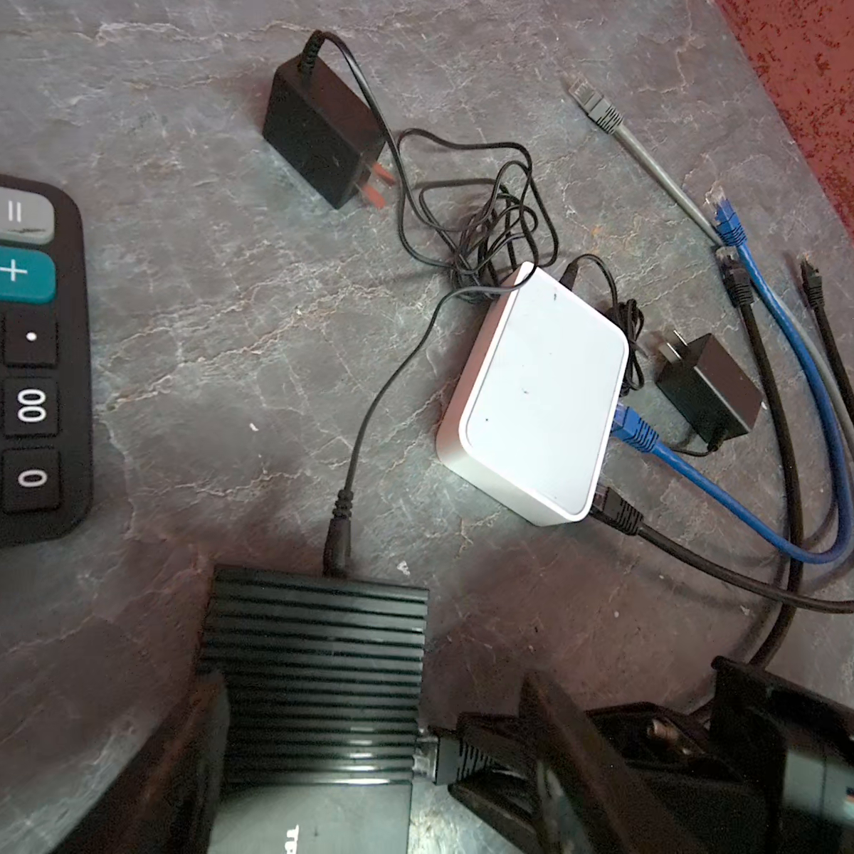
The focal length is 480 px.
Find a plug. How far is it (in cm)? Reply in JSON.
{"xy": [323, 132], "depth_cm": 20.9}
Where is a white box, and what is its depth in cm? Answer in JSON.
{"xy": [522, 437], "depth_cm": 20.8}
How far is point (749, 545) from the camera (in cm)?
28.1
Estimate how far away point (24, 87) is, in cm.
19.4
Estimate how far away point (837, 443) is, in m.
0.340
